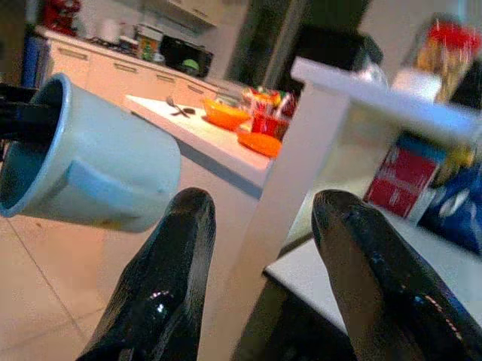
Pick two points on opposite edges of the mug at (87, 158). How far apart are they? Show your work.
True size ≈ 8.1 cm
Edges: (79, 224), (95, 95)
Size in pixels = sqrt((95 - 79)^2 + (224 - 95)^2) = 130 px
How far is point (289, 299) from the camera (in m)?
0.397
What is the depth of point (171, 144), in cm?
22.9
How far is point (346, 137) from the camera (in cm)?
59.0
